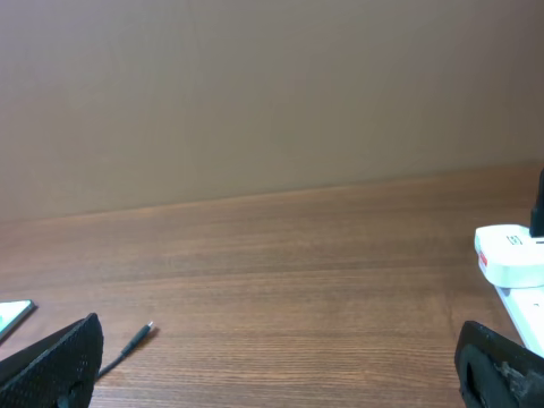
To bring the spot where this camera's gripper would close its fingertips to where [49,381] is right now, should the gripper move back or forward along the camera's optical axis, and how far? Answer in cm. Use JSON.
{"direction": "back", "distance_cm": 2.0}

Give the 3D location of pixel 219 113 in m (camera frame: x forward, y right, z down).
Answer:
(0.599, -0.085, -0.146)

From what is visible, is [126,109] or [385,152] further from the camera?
[126,109]

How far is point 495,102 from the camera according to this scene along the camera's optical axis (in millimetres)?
520

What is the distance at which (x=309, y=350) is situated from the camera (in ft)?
1.052

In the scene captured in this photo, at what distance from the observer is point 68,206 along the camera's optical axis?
2.439 feet

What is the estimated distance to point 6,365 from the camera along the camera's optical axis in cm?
6.8

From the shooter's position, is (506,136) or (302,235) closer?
(302,235)

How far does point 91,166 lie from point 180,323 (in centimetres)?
43.4

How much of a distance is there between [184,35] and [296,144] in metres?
0.237

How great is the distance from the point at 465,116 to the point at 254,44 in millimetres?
329

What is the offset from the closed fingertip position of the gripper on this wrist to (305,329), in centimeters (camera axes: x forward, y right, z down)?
(24.8, 3.0, 8.3)

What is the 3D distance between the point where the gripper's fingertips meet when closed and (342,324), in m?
0.265

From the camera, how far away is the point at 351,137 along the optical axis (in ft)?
1.901

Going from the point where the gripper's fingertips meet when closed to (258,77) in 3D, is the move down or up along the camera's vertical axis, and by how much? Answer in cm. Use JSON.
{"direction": "up", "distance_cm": 22.7}

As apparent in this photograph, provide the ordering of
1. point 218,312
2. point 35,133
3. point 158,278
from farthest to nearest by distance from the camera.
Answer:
point 35,133 > point 158,278 > point 218,312

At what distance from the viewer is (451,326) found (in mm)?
310

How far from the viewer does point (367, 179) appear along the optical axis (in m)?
0.607

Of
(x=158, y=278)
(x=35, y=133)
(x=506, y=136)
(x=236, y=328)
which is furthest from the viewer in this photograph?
(x=35, y=133)

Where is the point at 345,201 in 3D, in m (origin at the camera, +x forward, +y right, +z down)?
(0.562, 0.112, -0.004)

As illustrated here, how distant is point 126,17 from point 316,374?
0.553 meters

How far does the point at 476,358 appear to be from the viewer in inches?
3.34

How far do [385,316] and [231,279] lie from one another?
18.4cm

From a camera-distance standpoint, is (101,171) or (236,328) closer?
(236,328)

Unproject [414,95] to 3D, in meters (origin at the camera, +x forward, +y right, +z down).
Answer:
(0.534, 0.210, -0.159)

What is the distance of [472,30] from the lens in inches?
19.03

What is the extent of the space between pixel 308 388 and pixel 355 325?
0.245 feet
